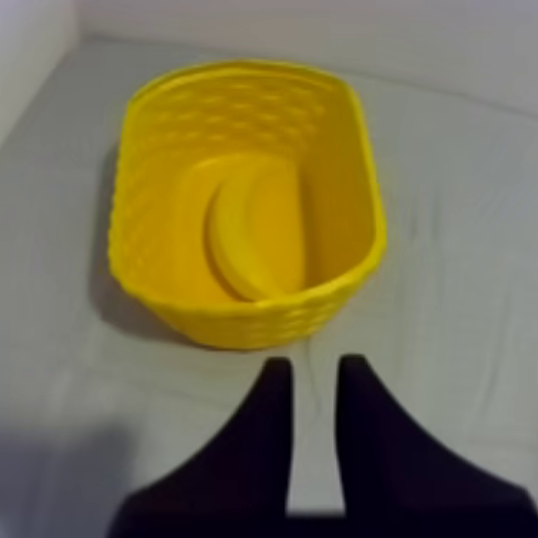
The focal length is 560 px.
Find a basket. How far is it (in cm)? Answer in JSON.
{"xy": [241, 318], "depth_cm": 36.6}
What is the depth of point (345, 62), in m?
0.624
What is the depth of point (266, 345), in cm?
44.5
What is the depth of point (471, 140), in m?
0.595
